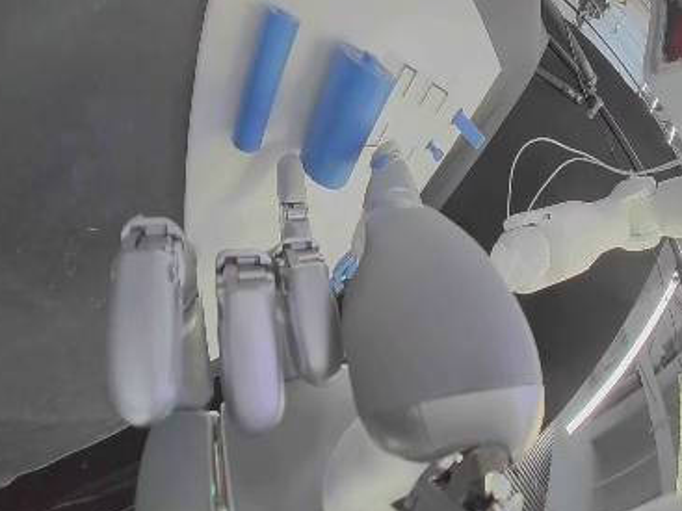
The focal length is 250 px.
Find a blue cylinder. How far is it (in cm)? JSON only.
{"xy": [279, 28], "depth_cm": 8.0}
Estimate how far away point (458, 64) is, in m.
0.216
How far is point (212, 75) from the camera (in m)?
0.086
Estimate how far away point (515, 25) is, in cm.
25.7
